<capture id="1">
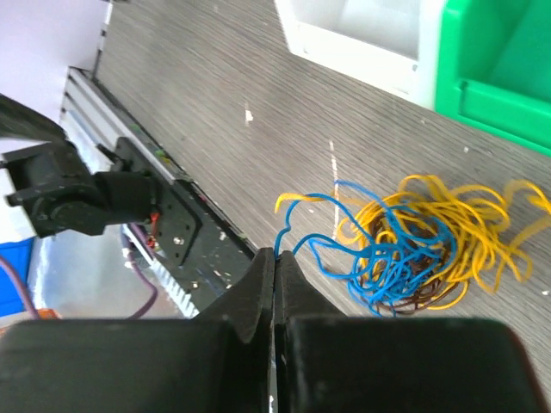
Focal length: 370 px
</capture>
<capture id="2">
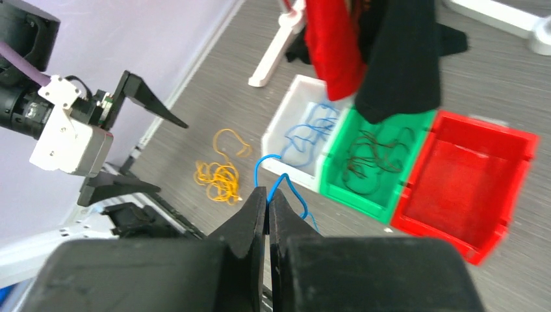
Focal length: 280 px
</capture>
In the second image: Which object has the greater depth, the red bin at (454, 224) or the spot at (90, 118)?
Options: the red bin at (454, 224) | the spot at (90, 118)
the red bin at (454, 224)
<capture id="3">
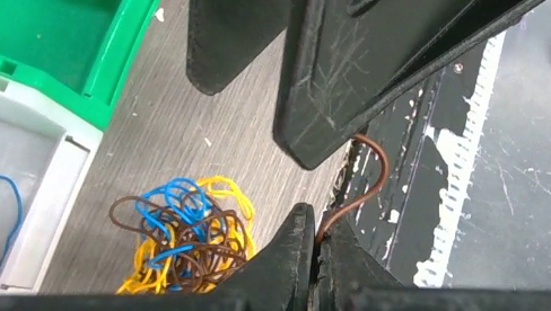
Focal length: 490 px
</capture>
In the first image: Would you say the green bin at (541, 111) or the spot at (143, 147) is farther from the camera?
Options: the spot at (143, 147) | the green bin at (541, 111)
the spot at (143, 147)
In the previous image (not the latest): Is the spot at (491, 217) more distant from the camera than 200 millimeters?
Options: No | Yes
Yes
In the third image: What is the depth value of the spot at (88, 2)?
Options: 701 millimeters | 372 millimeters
372 millimeters
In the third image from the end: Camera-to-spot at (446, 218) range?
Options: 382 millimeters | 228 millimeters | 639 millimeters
228 millimeters
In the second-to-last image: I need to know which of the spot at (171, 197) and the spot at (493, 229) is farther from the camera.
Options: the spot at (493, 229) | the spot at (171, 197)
the spot at (171, 197)
